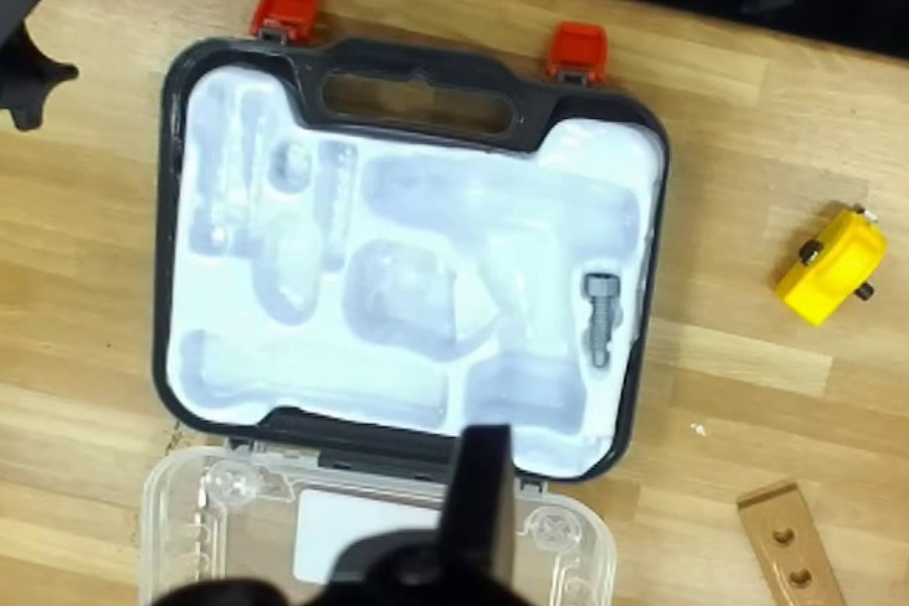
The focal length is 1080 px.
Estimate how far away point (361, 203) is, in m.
0.592
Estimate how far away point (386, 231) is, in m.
0.598
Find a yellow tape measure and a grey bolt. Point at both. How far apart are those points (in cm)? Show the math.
Yellow tape measure: at (833, 268), depth ≈ 59.6 cm
Grey bolt: at (602, 316), depth ≈ 61.0 cm
Gap in the image plane ≈ 13.0 cm
Depth gap = 61.0 − 59.6 = 1.4 cm
Straight-line distance = √(gap in the image plane² + depth gap²) = √(13.0² + 1.4²) = 13.1 cm
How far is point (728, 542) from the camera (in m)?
0.689
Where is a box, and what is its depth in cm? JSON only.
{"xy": [343, 436], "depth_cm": 63.9}
